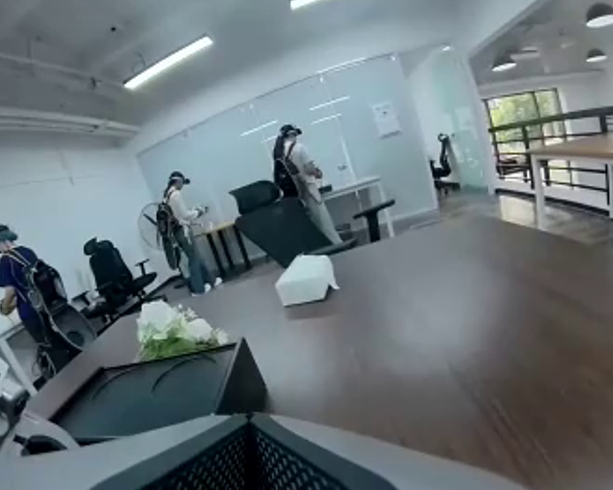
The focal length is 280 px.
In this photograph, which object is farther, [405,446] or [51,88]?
[51,88]

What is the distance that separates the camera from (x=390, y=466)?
66mm

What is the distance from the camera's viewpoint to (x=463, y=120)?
13.447 feet

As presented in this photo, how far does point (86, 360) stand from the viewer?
1.782ft

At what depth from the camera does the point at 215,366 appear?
291 millimetres

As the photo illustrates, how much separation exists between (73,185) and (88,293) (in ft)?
4.823

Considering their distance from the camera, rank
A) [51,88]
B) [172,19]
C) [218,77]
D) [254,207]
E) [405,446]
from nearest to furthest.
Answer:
[405,446], [254,207], [51,88], [172,19], [218,77]

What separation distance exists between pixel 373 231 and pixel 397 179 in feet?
9.044

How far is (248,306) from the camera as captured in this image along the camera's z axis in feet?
2.056

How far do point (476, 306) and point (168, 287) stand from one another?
12.845 ft

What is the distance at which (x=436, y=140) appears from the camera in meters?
4.406

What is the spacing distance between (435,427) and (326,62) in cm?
440.4

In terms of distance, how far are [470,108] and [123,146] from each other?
5.347 metres

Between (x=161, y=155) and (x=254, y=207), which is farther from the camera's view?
(x=161, y=155)

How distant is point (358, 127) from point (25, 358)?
4.774 m

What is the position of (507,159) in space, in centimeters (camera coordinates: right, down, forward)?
(328.7, -142.6, 420.5)

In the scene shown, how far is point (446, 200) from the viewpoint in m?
4.466

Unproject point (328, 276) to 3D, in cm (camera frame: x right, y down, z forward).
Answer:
(4.8, 6.6, 59.4)

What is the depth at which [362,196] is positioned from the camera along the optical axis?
399.0cm

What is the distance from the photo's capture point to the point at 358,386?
301mm

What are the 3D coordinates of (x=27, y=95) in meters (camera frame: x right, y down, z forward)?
(-3.021, -1.830, 2.076)

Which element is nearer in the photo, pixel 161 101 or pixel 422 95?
pixel 161 101

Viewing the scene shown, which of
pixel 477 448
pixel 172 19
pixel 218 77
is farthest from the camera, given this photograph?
pixel 218 77
